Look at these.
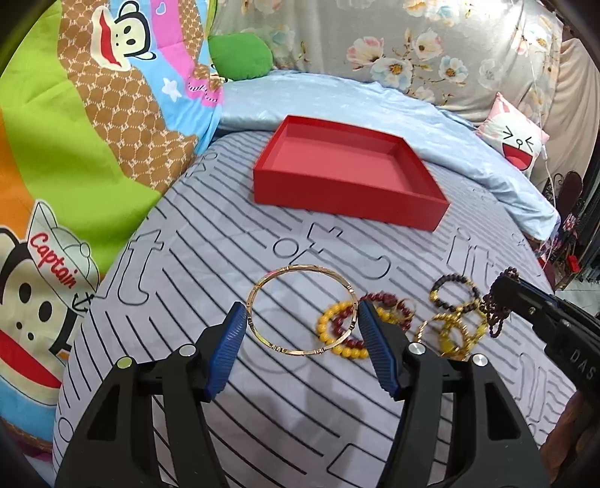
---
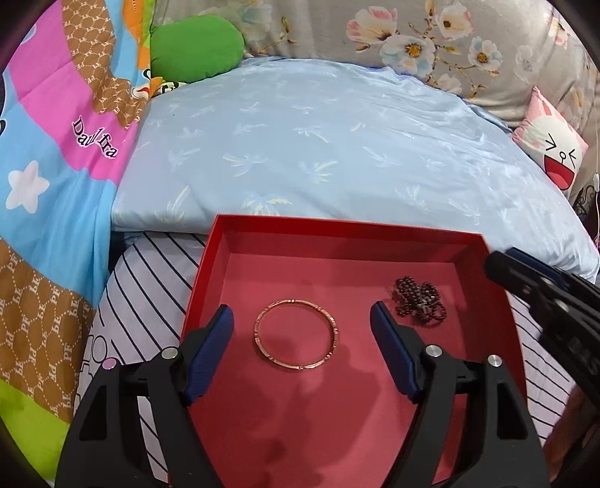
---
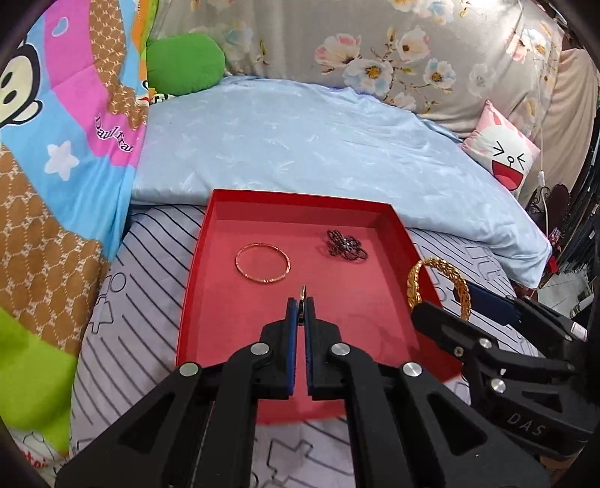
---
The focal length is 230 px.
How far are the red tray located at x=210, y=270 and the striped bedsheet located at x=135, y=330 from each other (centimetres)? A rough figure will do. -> approx. 11 centimeters
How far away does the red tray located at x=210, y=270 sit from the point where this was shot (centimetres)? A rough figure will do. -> approx. 24 centimeters
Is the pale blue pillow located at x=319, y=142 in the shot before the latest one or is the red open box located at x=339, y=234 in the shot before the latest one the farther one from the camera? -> the pale blue pillow
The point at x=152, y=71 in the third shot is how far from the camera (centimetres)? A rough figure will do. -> approx. 46 centimeters
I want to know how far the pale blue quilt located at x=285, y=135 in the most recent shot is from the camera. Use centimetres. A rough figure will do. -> approx. 42 centimeters
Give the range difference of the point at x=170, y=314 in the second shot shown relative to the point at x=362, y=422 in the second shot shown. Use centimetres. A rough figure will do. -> approx. 4 centimeters
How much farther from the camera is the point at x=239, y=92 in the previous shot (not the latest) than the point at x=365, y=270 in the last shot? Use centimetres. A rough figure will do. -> 12 centimeters
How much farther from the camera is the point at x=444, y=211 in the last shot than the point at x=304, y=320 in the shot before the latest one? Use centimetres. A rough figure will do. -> 19 centimeters
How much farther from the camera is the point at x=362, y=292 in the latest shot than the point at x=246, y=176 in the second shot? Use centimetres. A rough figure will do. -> 4 centimeters
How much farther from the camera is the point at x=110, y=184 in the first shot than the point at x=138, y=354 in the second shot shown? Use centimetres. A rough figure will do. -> 9 centimeters
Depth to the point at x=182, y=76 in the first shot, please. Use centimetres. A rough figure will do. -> approx. 37 centimeters
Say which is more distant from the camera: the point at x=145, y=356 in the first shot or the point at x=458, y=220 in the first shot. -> the point at x=458, y=220 in the first shot
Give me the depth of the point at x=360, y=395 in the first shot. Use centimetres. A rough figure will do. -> approx. 14 centimeters
